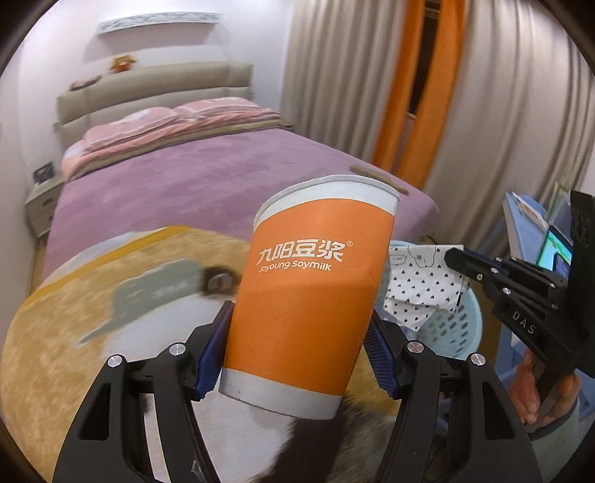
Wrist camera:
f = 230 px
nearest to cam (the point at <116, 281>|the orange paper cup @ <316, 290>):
the orange paper cup @ <316, 290>
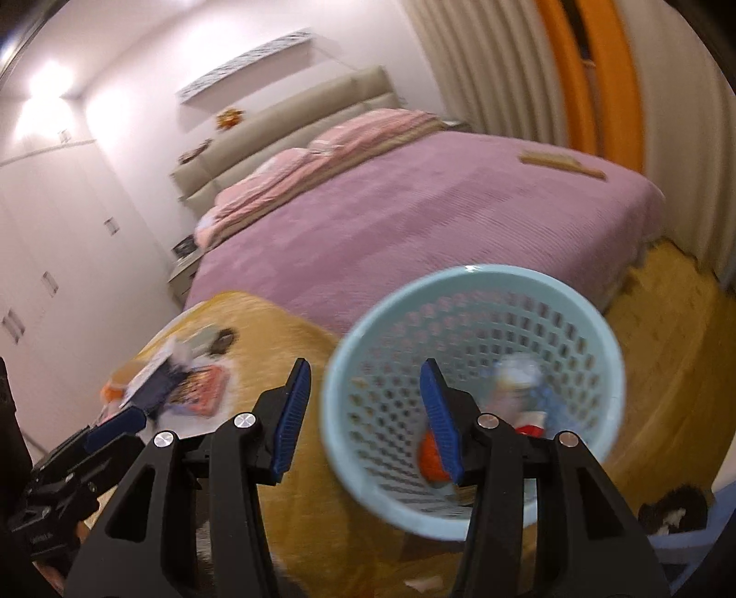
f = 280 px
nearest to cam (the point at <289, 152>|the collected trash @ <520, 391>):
the collected trash @ <520, 391>
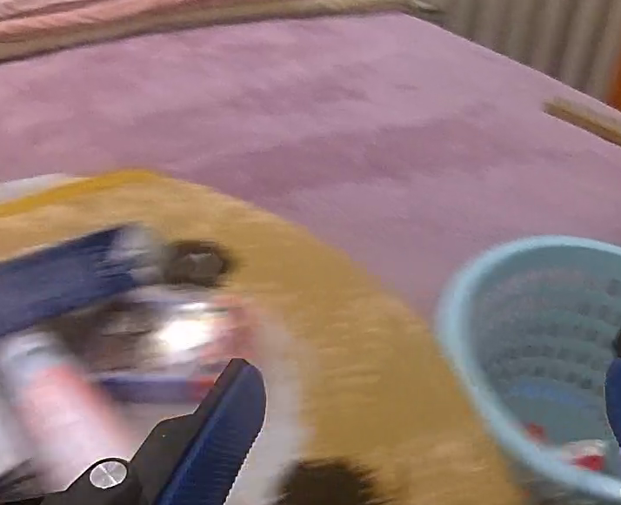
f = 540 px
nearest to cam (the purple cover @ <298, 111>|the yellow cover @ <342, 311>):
the yellow cover
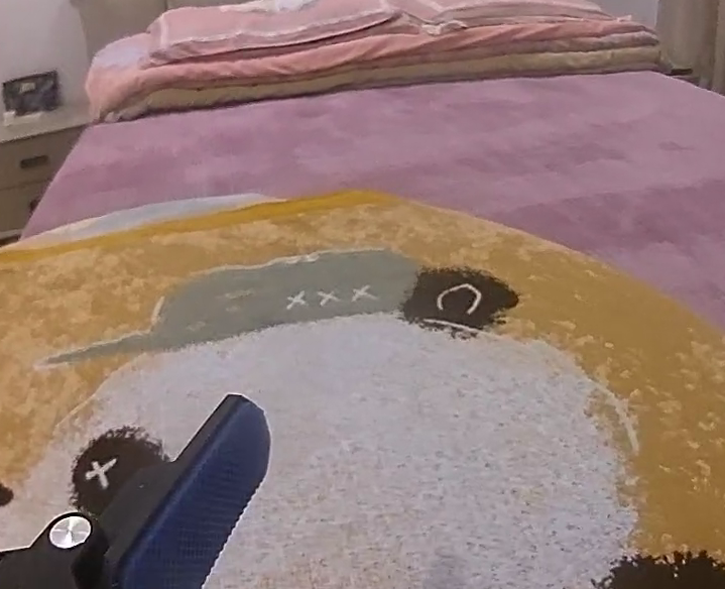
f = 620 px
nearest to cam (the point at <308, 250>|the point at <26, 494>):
the point at <26, 494>
